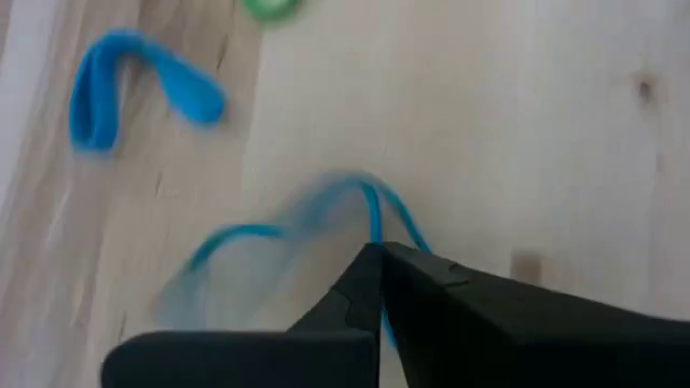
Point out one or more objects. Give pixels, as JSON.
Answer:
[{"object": "blue rubber band", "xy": [372, 205]}]

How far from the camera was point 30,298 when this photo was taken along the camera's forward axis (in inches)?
4.47

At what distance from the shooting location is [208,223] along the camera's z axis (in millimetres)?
114

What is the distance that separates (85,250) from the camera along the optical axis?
4.50 inches

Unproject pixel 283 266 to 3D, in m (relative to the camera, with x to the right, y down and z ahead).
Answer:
(-0.021, 0.023, 0.113)

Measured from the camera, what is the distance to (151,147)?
0.12 meters

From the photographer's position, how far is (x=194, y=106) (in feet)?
0.36

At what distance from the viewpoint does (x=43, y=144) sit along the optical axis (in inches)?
4.58

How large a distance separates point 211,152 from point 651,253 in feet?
0.48

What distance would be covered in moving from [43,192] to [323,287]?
0.10 meters

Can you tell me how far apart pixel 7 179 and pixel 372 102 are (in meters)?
0.12

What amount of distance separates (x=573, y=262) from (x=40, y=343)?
175 millimetres

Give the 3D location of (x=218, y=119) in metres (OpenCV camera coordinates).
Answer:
(-0.042, -0.025, 0.113)

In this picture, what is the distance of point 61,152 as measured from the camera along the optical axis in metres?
0.12

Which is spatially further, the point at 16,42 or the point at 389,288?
the point at 16,42

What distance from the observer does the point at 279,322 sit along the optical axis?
0.11 meters

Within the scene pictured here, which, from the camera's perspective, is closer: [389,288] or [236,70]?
[389,288]
